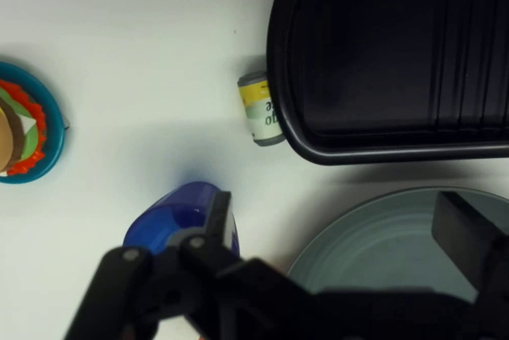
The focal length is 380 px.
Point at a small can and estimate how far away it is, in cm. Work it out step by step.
Pixel: (254, 85)
Opposite edges: (250, 73), (270, 144)
Apparent span = √((270 − 250)² + (144 − 73)²) = 74 px
Actual span ≈ 5.4 cm
Distance = focal length × actual span / apparent span = 380 × 5.4 / 74 = 27.7 cm
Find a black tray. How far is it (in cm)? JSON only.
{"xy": [427, 64], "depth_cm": 28.6}
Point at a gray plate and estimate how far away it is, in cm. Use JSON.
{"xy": [374, 252], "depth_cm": 33.3}
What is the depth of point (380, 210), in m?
0.308
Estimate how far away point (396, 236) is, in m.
0.328
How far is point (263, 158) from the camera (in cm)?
31.5
